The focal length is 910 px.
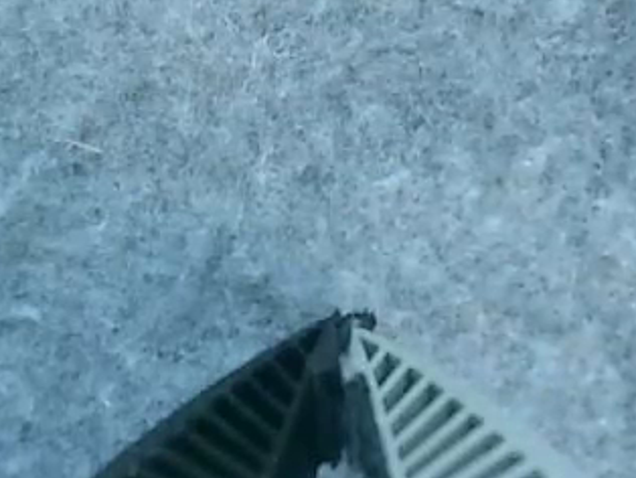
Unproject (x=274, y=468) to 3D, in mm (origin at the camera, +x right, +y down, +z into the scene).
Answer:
(-5, 25, 102)

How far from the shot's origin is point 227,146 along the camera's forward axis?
0.468 ft

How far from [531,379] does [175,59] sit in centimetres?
7.4

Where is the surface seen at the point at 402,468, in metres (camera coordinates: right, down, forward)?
(0.009, 0.024, 0.097)

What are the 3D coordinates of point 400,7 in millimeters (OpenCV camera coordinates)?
(13, -36, 140)

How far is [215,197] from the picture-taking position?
0.468ft

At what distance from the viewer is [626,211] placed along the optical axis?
13.3cm

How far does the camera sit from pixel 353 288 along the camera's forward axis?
0.139 metres

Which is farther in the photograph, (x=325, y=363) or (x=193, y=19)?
(x=193, y=19)

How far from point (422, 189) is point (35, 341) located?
0.212 feet

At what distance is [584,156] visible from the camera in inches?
5.28

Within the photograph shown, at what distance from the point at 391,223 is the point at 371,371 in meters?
0.030

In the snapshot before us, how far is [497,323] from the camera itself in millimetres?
135

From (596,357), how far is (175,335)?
0.208 ft

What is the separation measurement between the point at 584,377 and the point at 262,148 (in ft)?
0.195

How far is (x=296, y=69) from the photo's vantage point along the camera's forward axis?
142 millimetres

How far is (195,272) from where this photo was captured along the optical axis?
0.143 meters

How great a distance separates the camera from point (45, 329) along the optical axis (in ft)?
0.479

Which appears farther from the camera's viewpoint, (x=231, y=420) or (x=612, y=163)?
(x=612, y=163)
